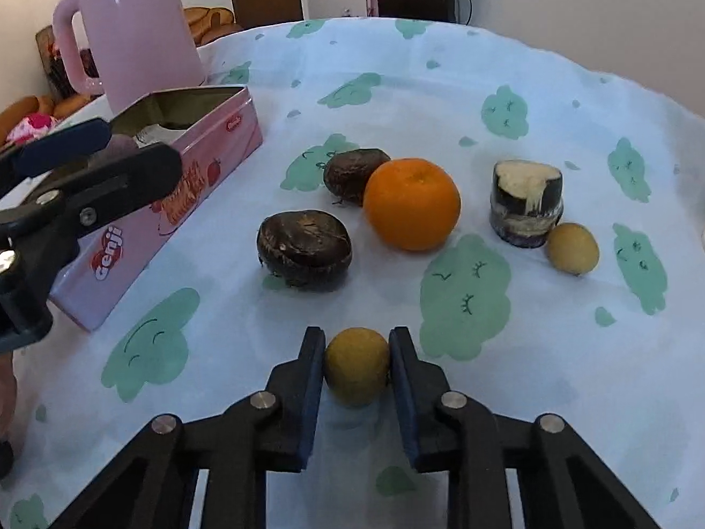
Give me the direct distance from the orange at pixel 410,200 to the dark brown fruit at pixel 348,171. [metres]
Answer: It comes to 0.046 m.
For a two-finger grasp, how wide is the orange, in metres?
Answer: Approximately 0.046 m.
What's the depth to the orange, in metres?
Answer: It's about 0.142 m away.
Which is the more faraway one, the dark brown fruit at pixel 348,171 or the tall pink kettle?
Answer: The tall pink kettle is further away.
